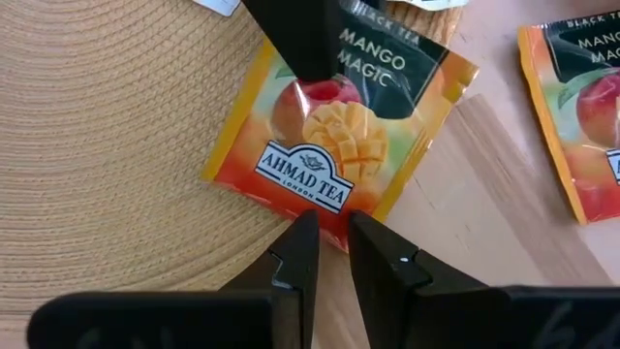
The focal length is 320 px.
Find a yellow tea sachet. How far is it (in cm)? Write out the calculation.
Pixel: (324, 142)
Opposite edges: (283, 215), (391, 19)
Apparent size = √((391 - 283)² + (215 - 19)²) = 224 px
True size ≈ 7.2 cm
Depth = focal length · true size / apparent size = 320 · 7.2 / 224 = 10.3 cm
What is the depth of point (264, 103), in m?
0.104
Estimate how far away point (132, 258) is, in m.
0.119
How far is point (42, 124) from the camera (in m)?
0.133
